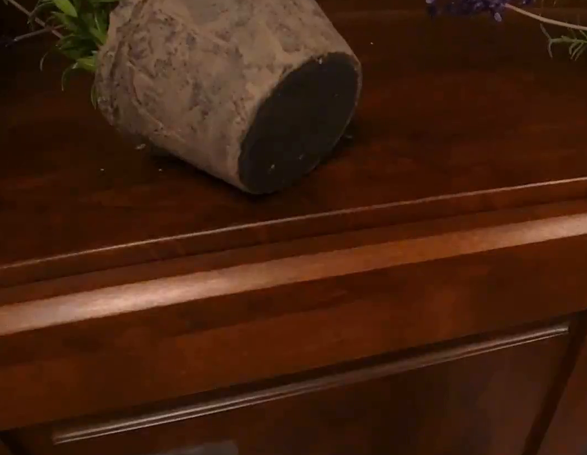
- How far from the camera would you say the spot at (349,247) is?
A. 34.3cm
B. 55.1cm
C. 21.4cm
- C.
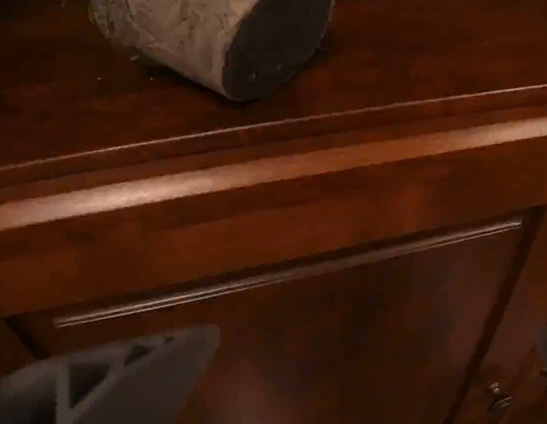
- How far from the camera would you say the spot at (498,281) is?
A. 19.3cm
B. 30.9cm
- B.
